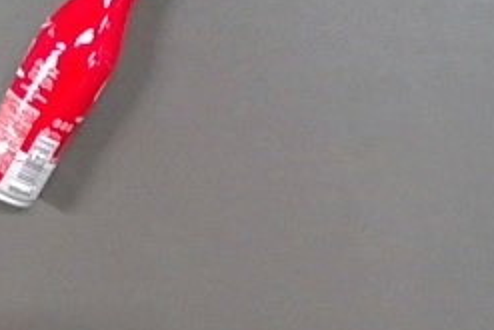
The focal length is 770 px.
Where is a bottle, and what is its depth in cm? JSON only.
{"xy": [71, 63], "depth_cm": 47.8}
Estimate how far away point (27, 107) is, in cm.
48.2
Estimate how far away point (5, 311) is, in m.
0.560
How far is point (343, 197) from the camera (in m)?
0.531
